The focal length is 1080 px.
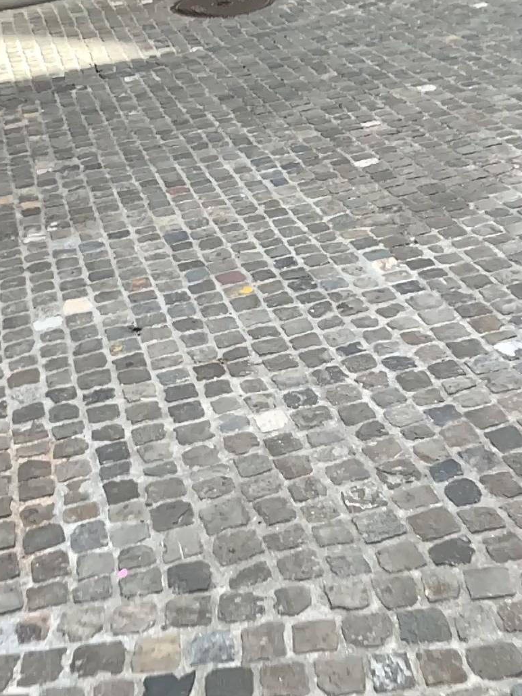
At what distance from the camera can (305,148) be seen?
4.75 meters

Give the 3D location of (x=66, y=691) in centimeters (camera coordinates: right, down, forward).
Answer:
(-36, 64, 203)

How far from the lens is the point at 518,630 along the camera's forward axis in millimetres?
2018

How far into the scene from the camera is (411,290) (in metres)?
3.39

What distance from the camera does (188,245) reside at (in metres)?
3.96

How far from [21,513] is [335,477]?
2.44ft

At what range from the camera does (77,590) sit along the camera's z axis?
7.53 ft

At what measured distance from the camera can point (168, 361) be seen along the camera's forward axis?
316 centimetres

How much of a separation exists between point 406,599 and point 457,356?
100 cm

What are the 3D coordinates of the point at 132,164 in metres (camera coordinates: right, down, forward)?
(-0.58, -0.83, 4.89)

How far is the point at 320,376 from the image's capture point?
2.97 m

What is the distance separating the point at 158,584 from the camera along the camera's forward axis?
228 cm

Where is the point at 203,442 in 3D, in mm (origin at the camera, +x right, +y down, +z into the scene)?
(-144, 238, 2736)

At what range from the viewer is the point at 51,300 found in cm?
367
